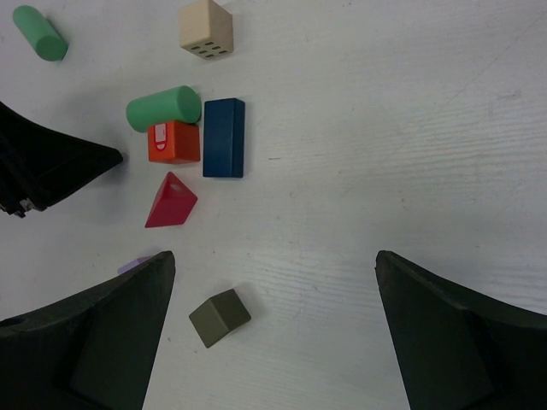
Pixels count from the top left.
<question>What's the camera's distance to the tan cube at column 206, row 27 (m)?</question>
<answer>0.238</answer>
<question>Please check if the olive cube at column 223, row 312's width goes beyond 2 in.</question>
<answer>no</answer>
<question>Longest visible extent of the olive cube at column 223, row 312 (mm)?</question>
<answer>39</answer>
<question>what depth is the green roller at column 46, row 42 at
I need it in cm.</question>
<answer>34.3</answer>
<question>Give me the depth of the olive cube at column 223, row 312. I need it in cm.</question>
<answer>24.5</answer>
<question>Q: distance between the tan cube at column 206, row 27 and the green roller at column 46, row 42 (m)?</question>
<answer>0.221</answer>
